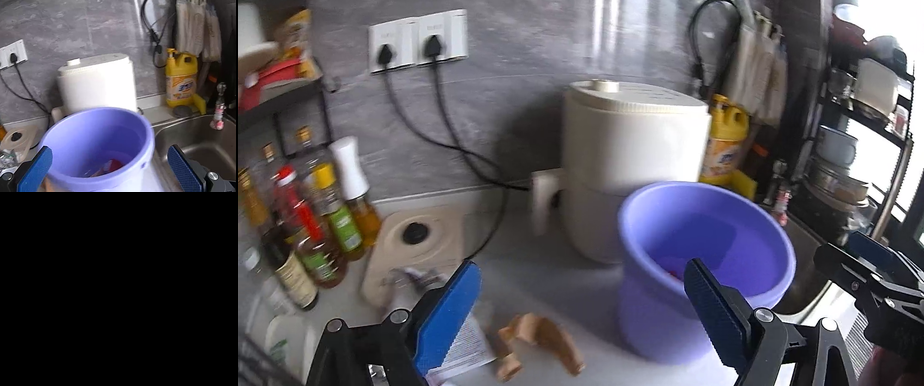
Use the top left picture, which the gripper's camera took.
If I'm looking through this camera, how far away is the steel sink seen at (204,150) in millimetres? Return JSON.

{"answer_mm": 517}

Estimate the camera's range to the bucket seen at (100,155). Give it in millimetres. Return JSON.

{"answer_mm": 343}

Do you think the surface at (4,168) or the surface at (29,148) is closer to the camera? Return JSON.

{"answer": "surface at (4,168)"}

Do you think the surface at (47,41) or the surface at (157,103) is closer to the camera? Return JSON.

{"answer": "surface at (47,41)"}

